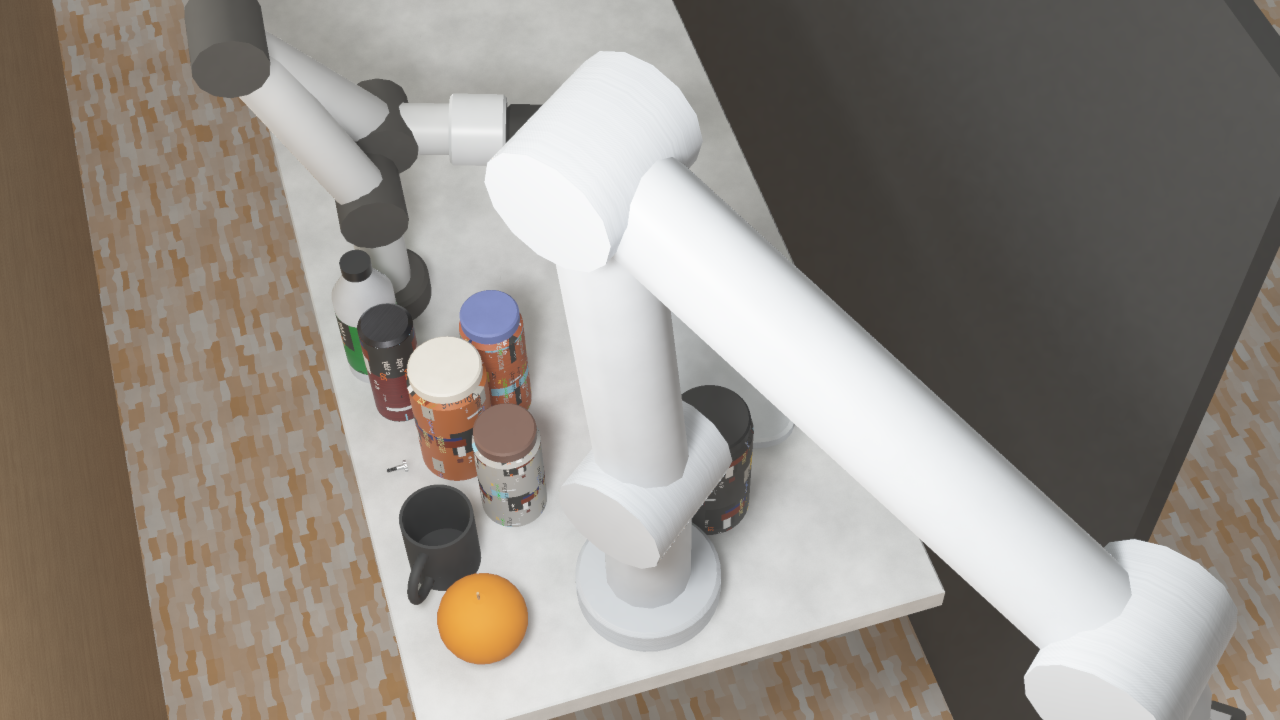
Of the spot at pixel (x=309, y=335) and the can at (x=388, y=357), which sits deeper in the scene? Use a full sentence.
Out of the spot at pixel (x=309, y=335) and the can at (x=388, y=357), the one further from the camera is the spot at pixel (x=309, y=335).
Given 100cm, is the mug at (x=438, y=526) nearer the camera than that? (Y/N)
N
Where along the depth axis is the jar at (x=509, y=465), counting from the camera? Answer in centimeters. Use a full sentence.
The jar at (x=509, y=465) lies at roughly 159cm from the camera.
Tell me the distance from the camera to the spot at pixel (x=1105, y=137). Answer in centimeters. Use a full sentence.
The spot at pixel (x=1105, y=137) has a depth from the camera of 149cm.
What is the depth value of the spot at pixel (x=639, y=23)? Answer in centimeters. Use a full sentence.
From where the picture was taken, the spot at pixel (x=639, y=23) is about 208cm away.
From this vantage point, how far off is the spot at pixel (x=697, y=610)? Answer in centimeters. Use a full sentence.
From the lens, the spot at pixel (x=697, y=610) is about 159cm away.
